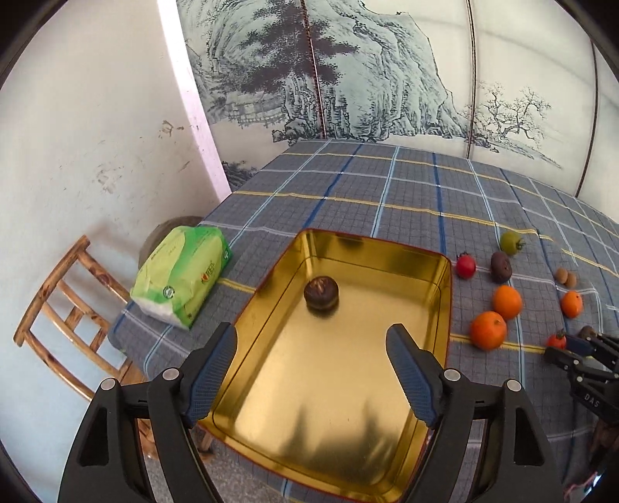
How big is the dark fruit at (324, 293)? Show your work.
Physical span ≈ 3.6 cm
Edge pixels: (303, 293), (338, 293)
Apparent span = 338 − 303 = 35 px
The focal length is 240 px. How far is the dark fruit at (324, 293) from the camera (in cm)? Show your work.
Distance = focal length × physical span ÷ apparent span = 240 × 3.6 ÷ 35 = 24.7 cm
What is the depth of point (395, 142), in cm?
67.0
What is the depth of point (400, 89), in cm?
53.3
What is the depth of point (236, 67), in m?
0.597
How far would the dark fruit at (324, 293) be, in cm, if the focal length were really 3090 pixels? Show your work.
Distance = focal length × physical span ÷ apparent span = 3090 × 3.6 ÷ 35 = 317.8 cm
